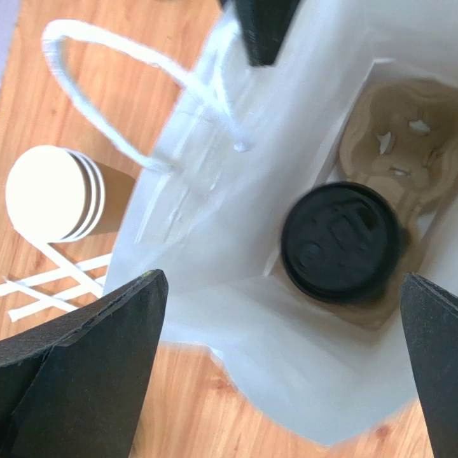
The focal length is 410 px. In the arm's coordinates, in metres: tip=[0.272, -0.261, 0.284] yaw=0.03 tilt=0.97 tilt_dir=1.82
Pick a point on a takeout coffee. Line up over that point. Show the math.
Takeout coffee: at (341, 242)
Going straight down, the gripper lands at: (339, 273)
Error right in the image ≈ 0.002 m
Error up in the image ≈ 0.020 m
Image right, in the arm's axes = (cos(yaw), sin(yaw)) = (cos(0.03), sin(0.03)) = (1.000, 0.030)
Image up, in the arm's axes = (-sin(yaw), cos(yaw)) = (-0.030, 1.000)
Move = error right × image right + error up × image up = 0.002 × (1.000, 0.030) + 0.020 × (-0.030, 1.000) = (0.001, 0.020) m
Target = tip + move = (0.272, -0.261) + (0.001, 0.020) = (0.273, -0.241) m
Distance to move = √(0.001² + 0.020²) = 0.02002 m
Lined up to begin with (within 0.02 m)? 0.02002 ≥ 0.02, so no
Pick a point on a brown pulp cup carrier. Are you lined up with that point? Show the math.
Brown pulp cup carrier: at (413, 134)
Going straight down, the gripper lands at: (339, 273)
Error right in the image ≈ 0.045 m
Error up in the image ≈ 0.116 m
Image right, in the arm's axes = (cos(yaw), sin(yaw)) = (cos(0.03), sin(0.03)) = (1.000, 0.030)
Image up, in the arm's axes = (-sin(yaw), cos(yaw)) = (-0.030, 1.000)
Move = error right × image right + error up × image up = 0.045 × (1.000, 0.030) + 0.116 × (-0.030, 1.000) = (0.042, 0.117) m
Target = tip + move = (0.272, -0.261) + (0.042, 0.117) = (0.314, -0.144) m
Distance to move = √(0.042² + 0.117²) = 0.124 m
Lined up (within 0.02 m)? 0.124 ≥ 0.02, so no
